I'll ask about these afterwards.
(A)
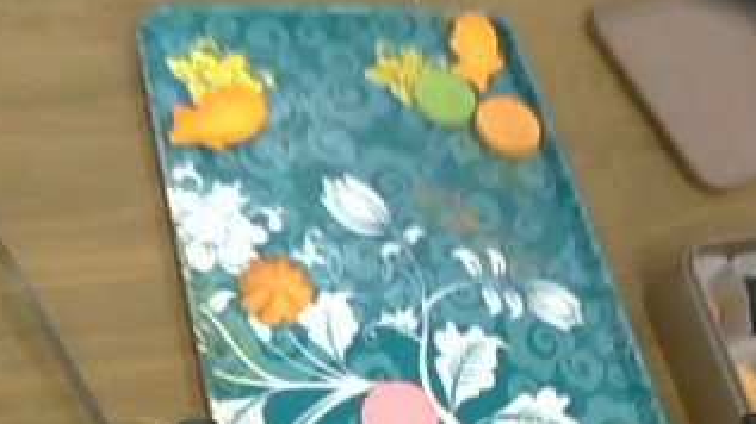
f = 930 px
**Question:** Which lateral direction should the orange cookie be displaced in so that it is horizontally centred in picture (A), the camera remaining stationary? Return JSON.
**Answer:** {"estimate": "left"}

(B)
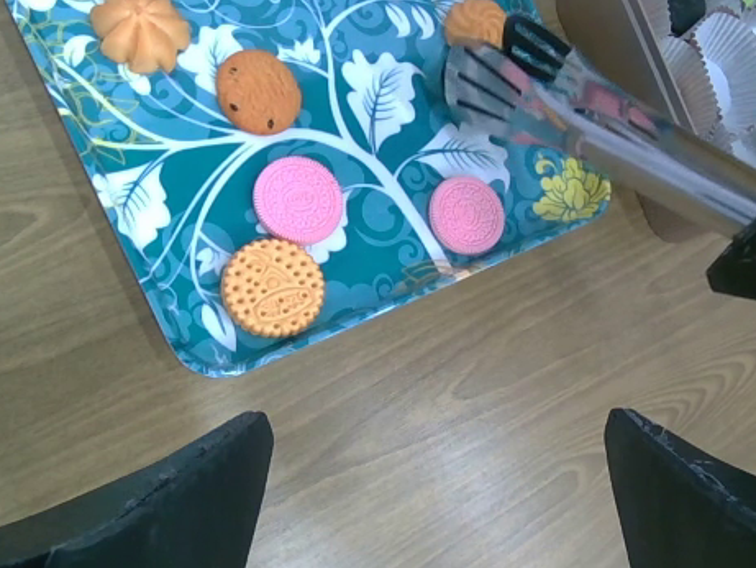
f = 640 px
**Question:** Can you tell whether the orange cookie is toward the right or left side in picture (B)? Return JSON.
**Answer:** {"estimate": "left"}

